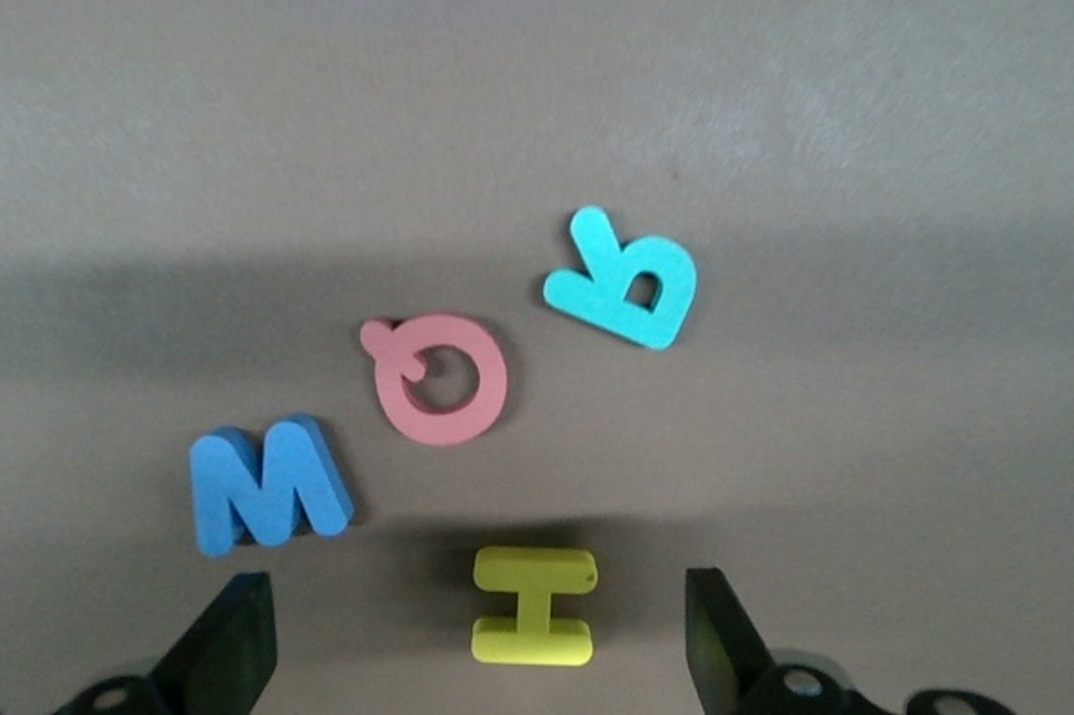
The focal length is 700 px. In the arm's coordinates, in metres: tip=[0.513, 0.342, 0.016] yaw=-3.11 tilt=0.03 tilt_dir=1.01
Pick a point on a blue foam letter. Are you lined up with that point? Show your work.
Blue foam letter: pixel (239, 495)
Going straight down, the gripper lands at: (485, 546)
Gap right in the image ~ -0.061 m
Gap up in the image ~ 0.016 m
Image right, in the arm's axes = (cos(yaw), sin(yaw)) = (cos(-3.11), sin(-3.11)) = (-1.000, -0.032)
Image up, in the arm's axes = (-sin(yaw), cos(yaw)) = (0.032, -1.000)
Move = gap right * image right + gap up * image up = -0.061 * (-1.000, -0.032) + 0.016 * (0.032, -1.000) = (0.062, -0.014) m
Target = tip + move = (0.513, 0.342) + (0.062, -0.014) = (0.575, 0.328) m
Distance to move = sqrt(0.062**2 + (-0.014)**2) = 0.064 m
Lined up (within 0.02 m)? 0.064 >= 0.02, so no
